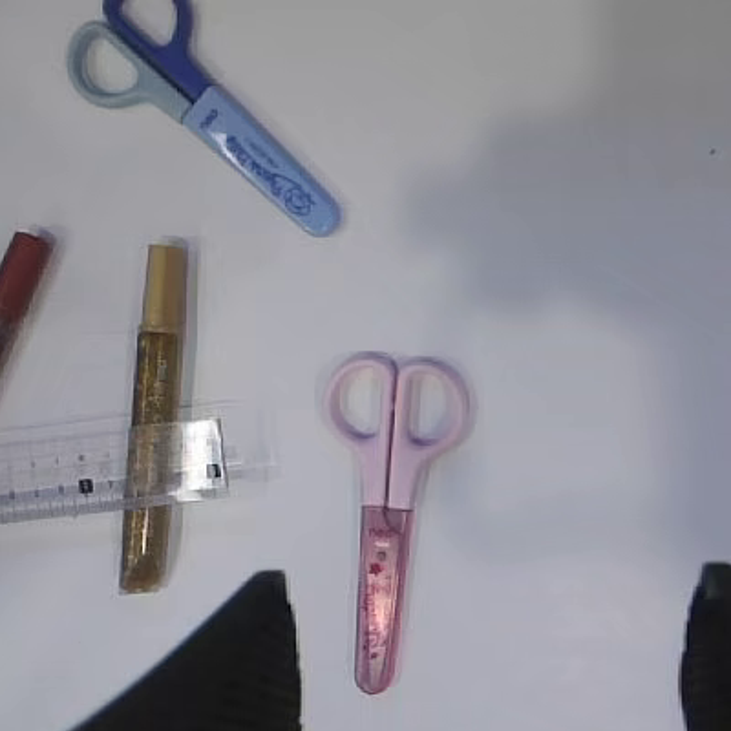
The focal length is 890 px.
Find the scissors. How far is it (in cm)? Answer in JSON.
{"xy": [170, 83], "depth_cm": 33.3}
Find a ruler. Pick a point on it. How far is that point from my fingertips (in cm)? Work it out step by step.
Where the fingertips would meet: at (485, 592), depth ≈ 12.1 cm
Ruler: at (64, 470), depth ≈ 34.2 cm
Forward = object depth − fingertip depth = 34.2 − 12.1 = 22.1 cm
Right of the fingertips ≈ -16.1 cm
Down from the fingertips ≈ 0.0 cm
Straight-line distance = √(forward² + right² + down²) = √(22.1² + (-16.1)² + 0.0²) = 27.3 cm
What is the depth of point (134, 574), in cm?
33.6
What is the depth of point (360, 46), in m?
0.328
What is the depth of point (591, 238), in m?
0.318
